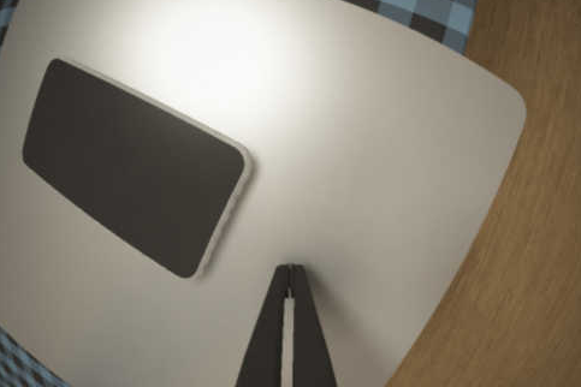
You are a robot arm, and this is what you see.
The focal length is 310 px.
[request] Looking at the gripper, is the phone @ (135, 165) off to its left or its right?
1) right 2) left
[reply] 2)
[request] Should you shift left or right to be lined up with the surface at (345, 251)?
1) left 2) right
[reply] 2)
